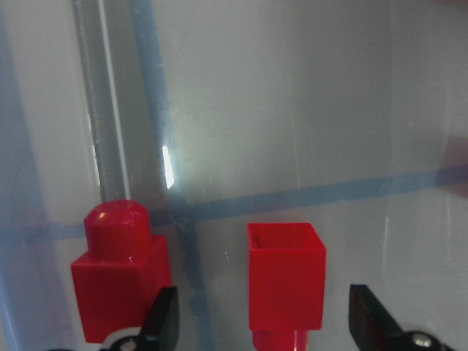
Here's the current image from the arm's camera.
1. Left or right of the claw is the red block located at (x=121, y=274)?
It's left for the red block located at (x=121, y=274).
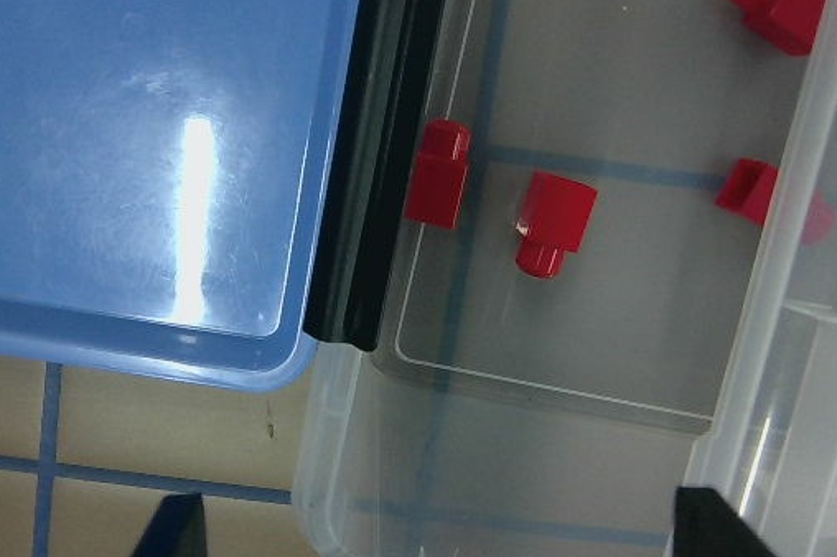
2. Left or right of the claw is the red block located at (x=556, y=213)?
It's right for the red block located at (x=556, y=213).
